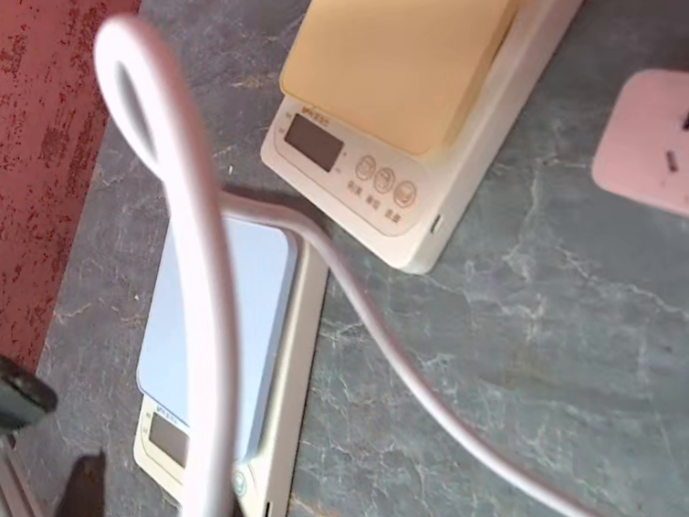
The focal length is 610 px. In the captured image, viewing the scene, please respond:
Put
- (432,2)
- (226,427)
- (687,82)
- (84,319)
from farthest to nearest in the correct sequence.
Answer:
(84,319), (432,2), (687,82), (226,427)

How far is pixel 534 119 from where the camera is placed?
0.32 metres

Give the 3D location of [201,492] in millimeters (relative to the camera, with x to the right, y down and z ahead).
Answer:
(-17, 25, 74)

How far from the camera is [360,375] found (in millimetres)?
362

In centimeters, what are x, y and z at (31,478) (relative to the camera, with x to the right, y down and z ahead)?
(-30.9, 21.0, 59.2)

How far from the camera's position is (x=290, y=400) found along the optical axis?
37.1 centimetres

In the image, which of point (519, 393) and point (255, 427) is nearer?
point (519, 393)

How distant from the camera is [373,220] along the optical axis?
0.34m

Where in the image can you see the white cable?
(200, 273)

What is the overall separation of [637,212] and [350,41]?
0.15 m

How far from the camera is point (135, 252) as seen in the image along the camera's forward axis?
530 mm

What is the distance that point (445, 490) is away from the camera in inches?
12.74

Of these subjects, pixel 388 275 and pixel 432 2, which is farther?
pixel 388 275

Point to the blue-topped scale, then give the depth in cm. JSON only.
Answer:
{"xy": [260, 320], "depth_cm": 36.9}

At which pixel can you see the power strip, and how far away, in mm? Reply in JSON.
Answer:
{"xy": [651, 157], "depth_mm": 262}

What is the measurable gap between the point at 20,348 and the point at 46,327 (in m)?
0.04

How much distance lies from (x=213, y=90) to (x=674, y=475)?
0.36 metres

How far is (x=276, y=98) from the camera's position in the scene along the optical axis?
438 mm

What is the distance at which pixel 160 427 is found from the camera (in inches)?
17.11

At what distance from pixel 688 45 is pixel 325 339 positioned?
0.21 metres
